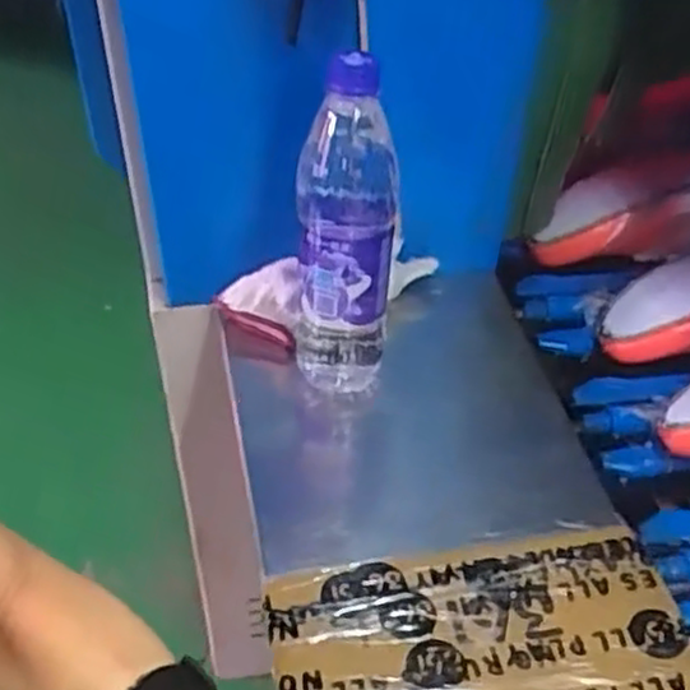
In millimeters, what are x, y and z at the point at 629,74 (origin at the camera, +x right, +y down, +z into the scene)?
(217, -198, 717)

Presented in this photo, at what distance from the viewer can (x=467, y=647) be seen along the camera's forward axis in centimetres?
49.1

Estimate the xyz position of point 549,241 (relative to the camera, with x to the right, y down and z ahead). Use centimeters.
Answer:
(18.3, -8.6, 82.1)

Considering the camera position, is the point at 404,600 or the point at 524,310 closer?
the point at 404,600

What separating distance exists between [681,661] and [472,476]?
0.747 feet

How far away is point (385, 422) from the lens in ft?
2.327

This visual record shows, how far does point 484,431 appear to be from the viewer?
0.677m

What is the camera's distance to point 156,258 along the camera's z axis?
0.760m

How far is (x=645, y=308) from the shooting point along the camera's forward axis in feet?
2.420

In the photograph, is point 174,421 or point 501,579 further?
point 174,421

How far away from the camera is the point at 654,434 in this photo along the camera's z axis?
26.26 inches

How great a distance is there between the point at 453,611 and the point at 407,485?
7.96 inches

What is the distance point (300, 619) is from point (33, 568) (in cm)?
17.0

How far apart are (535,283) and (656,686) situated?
41.9 cm

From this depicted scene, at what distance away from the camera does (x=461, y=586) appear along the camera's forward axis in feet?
1.714

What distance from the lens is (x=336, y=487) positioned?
72.4cm

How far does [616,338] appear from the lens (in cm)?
73.6

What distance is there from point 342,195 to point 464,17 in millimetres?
203

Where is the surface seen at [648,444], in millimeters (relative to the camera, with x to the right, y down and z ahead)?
(230, 78, 666)

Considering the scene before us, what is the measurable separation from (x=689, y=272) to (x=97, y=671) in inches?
23.00
